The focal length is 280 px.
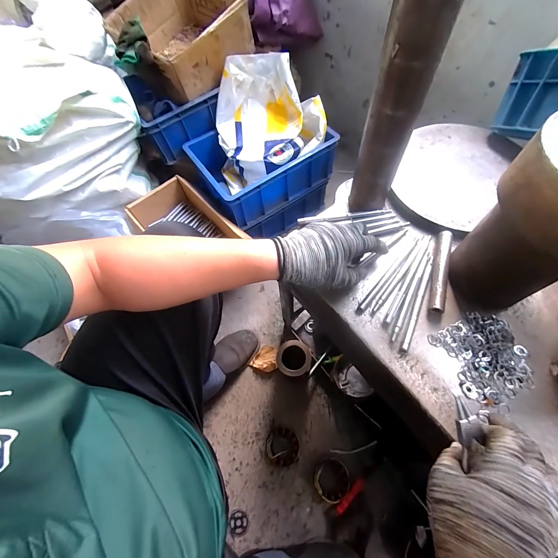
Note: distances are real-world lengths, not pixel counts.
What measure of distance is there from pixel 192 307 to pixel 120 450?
209mm

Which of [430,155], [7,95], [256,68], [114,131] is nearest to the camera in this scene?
[430,155]

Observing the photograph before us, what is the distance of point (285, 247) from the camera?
38.0 cm

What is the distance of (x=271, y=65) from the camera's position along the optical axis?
830 mm

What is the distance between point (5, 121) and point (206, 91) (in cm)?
47.0

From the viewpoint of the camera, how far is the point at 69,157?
70.3 cm

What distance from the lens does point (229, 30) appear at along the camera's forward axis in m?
0.761

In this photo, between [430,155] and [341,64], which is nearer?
[430,155]

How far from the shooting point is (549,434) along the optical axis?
34.0 centimetres

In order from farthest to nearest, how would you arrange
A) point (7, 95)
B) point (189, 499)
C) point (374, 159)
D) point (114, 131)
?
point (114, 131)
point (7, 95)
point (374, 159)
point (189, 499)

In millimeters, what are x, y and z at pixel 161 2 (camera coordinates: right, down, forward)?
(-343, -809, 822)

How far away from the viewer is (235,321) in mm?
890

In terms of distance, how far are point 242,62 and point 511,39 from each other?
2.202 ft

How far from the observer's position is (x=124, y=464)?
0.291 m

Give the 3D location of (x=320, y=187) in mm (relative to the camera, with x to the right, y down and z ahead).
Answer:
(138, -307, 942)

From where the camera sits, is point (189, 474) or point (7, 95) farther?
point (7, 95)

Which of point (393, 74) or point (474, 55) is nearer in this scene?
point (393, 74)

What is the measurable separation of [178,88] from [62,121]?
0.302 meters

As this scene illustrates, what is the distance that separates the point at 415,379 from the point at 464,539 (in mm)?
166

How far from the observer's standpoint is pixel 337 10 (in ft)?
3.079

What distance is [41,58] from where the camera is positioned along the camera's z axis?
2.113 feet

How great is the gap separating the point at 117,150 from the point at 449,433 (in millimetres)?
940

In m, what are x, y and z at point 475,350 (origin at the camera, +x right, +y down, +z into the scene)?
(0.267, 0.097, 0.381)
